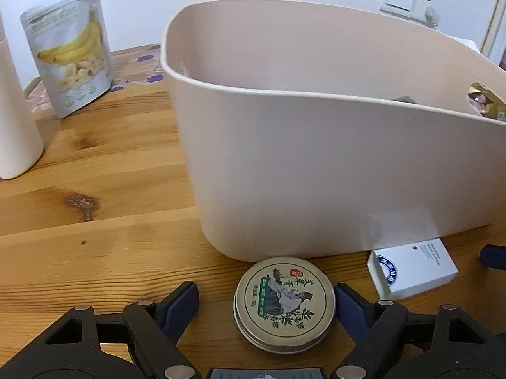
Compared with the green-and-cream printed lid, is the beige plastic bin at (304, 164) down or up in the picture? up
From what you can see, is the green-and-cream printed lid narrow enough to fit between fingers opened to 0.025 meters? Nope
